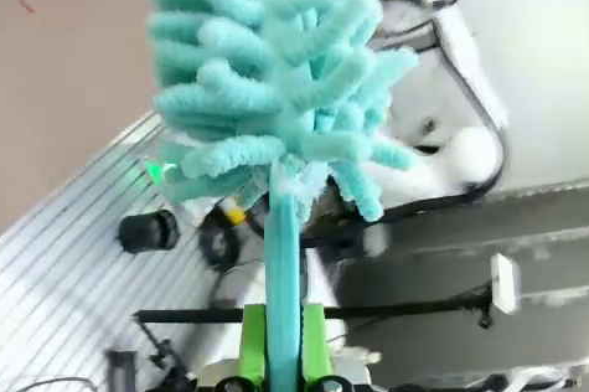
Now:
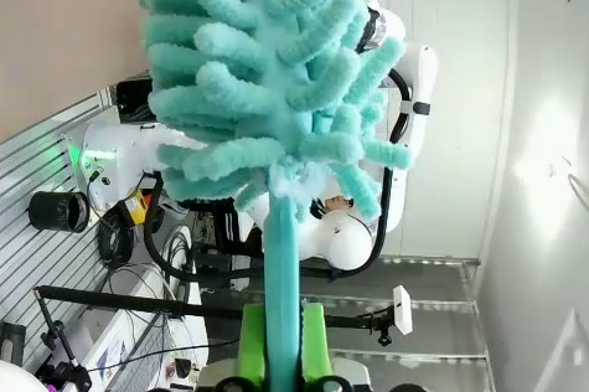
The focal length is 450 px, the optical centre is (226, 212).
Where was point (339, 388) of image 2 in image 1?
on the gripper
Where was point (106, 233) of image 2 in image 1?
[208, 240]
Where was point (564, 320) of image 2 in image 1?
out of view
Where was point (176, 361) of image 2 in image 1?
hidden
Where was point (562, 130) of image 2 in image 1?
out of view
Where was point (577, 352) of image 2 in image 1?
out of view
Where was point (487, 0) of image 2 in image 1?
out of view
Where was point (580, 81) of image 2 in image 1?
out of view
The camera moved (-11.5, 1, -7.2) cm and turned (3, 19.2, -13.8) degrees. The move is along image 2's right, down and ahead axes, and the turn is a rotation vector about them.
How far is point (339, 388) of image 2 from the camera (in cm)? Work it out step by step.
In image 1: it moves with the camera, so can't triangulate
Estimated depth ≈ 10.6 cm
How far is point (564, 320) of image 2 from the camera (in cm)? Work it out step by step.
In image 1: out of view, so can't triangulate
Estimated depth ≈ 218.4 cm
